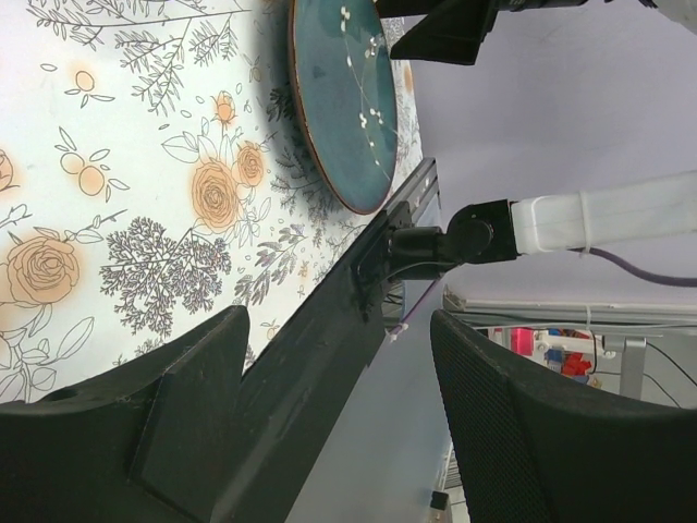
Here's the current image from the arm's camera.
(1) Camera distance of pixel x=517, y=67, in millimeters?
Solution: About 622 millimeters
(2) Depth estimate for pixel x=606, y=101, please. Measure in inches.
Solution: About 23.6 inches
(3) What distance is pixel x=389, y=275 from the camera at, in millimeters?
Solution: About 497 millimeters
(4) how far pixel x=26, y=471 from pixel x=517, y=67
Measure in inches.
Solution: About 28.3 inches
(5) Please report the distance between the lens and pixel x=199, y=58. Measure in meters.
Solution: About 0.240 meters
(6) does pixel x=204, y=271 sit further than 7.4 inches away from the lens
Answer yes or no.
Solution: Yes
